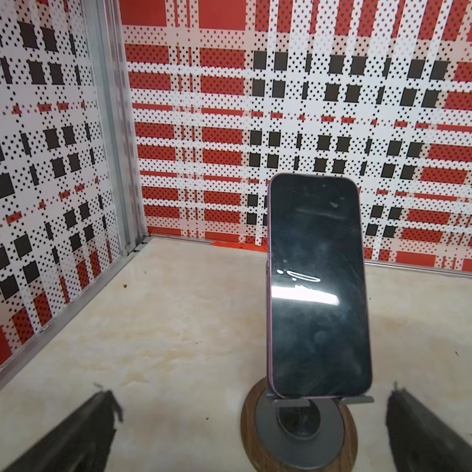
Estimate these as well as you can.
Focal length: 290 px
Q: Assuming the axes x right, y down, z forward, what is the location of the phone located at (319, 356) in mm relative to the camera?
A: (47, 70, 193)
